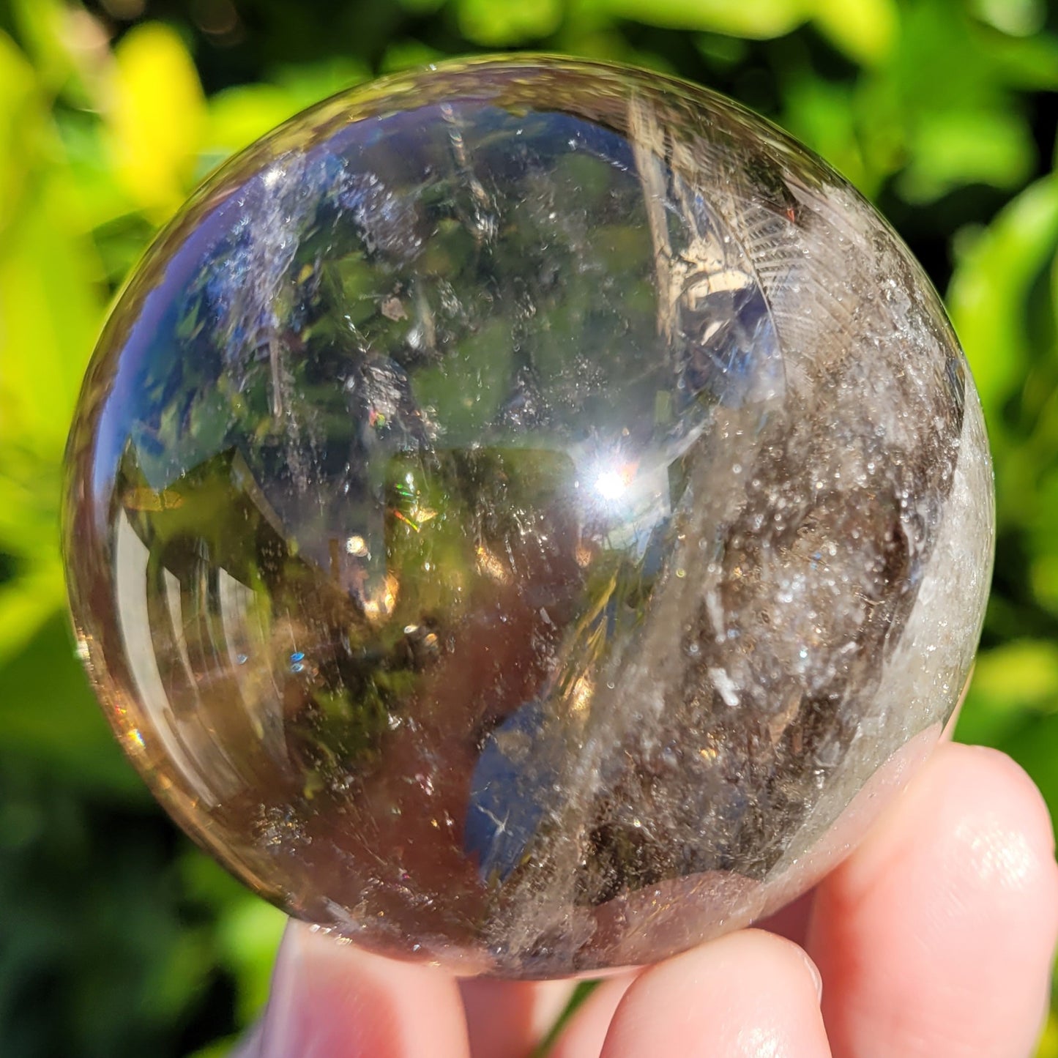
I want to know how far the smoky quartz sphere located at 528,515 is from the camera.
A) 32.7 cm
B) 5.9 cm
C) 18.5 cm
D) 10.4 cm
D

is the smoky quartz sphere located at 528,515 thinner than 10 cm across
A) Yes
B) No
A

